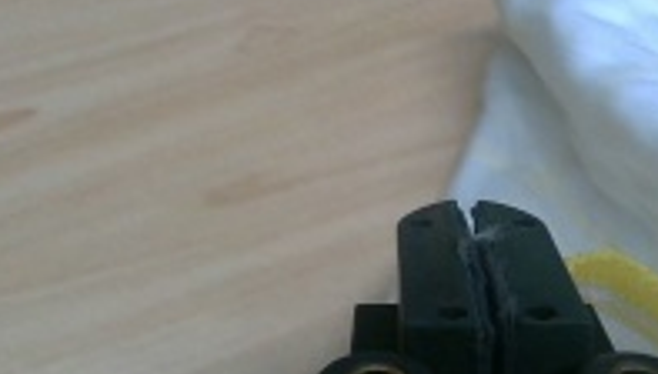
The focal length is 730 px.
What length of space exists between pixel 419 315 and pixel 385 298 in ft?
0.33

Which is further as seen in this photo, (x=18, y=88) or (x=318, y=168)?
(x=18, y=88)

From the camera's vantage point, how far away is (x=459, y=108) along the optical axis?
223 millimetres

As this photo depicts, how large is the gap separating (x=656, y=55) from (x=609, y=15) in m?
0.02

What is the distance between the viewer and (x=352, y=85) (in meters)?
0.23

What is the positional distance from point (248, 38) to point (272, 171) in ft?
0.19

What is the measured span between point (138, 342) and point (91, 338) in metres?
0.01

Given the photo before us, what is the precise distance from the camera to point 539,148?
196 millimetres

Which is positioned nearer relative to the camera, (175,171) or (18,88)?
(175,171)

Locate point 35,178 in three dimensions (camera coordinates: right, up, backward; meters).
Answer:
(-0.079, 0.002, -0.206)

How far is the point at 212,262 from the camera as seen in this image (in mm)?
188

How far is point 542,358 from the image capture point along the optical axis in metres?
0.07

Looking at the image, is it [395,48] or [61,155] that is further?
[395,48]

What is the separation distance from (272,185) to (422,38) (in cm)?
7.9

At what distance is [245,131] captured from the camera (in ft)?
0.71

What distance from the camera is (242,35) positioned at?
0.25 meters

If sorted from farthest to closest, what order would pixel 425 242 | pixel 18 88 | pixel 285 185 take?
pixel 18 88
pixel 285 185
pixel 425 242

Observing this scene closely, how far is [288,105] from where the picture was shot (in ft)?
0.74

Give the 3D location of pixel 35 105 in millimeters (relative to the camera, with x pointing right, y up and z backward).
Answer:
(-86, 24, -225)

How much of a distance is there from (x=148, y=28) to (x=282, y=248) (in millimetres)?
100

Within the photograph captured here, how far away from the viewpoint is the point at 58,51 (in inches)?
9.46

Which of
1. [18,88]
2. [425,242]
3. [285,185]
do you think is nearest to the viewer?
[425,242]

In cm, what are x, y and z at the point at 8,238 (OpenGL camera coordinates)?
(-8.2, -1.4, -19.4)
